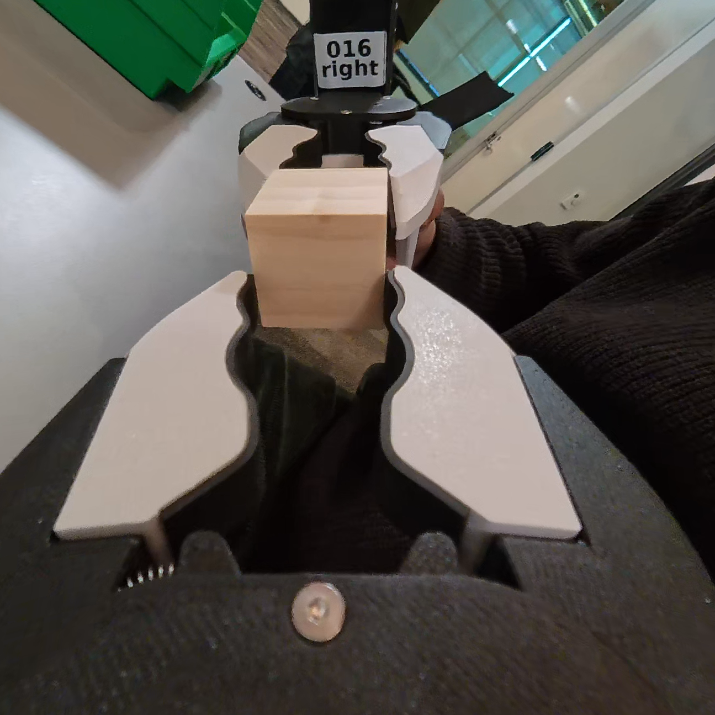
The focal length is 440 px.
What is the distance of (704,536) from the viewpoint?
19.8 centimetres

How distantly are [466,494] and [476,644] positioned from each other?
0.02 meters

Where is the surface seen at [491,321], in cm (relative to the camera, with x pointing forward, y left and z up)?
(39.9, -11.9, 3.8)

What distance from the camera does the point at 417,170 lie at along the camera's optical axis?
6.20 inches

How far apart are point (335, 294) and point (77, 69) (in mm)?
298

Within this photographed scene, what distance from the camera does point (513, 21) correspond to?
4.51 metres

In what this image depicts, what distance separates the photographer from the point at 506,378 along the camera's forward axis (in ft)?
0.29

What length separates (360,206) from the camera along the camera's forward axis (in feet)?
0.38

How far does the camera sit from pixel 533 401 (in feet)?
0.28

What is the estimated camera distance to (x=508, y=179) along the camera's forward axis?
3.17 m

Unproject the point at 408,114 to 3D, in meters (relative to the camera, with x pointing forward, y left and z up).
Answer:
(0.213, -0.027, 0.126)

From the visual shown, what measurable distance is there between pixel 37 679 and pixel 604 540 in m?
0.07

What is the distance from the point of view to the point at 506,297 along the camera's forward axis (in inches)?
15.89

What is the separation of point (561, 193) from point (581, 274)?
291.9 centimetres

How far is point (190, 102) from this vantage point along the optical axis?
1.231 feet

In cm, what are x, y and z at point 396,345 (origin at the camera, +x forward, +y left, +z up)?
(10.1, -0.9, 0.4)
